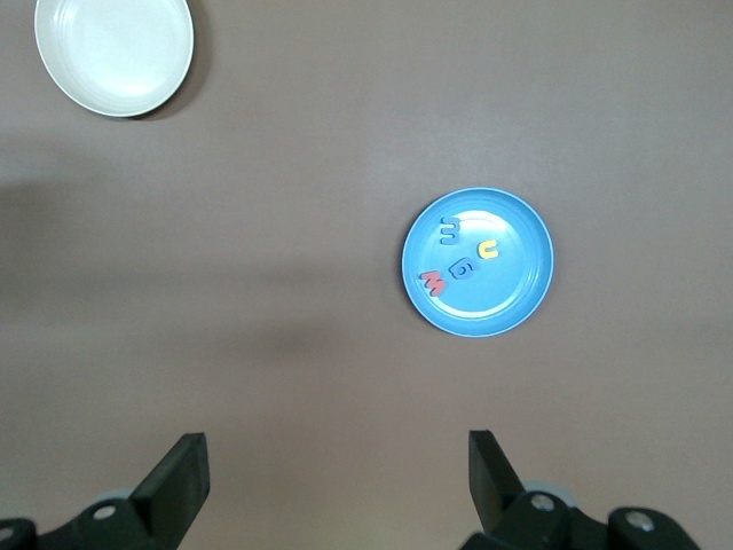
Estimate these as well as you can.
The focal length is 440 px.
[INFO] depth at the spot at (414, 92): 22.5 in
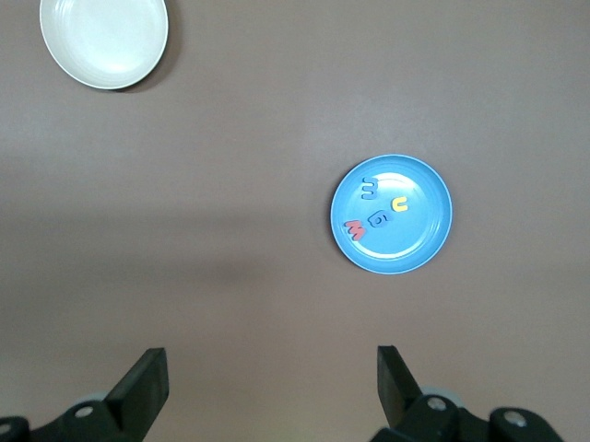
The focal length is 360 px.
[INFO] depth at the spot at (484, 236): 23.9 in
